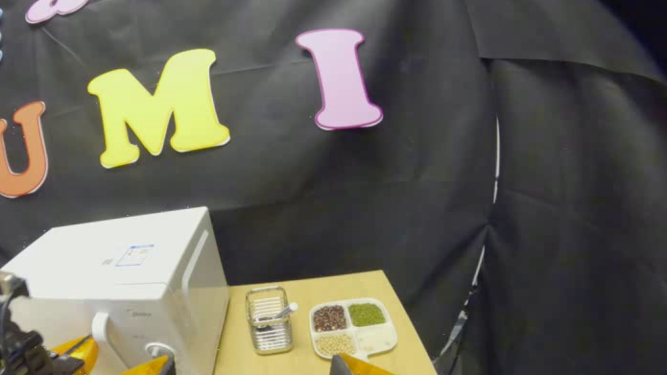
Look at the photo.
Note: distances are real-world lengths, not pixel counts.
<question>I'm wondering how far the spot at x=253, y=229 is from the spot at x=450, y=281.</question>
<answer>697 mm.</answer>
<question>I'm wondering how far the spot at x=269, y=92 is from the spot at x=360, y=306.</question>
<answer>599 mm.</answer>
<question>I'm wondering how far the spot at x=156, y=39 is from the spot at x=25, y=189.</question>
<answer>649 mm.</answer>
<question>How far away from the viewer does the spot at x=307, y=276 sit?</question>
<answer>836 mm.</answer>
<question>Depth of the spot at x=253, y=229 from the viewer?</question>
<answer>770 mm.</answer>
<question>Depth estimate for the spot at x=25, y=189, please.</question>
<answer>578 mm.</answer>
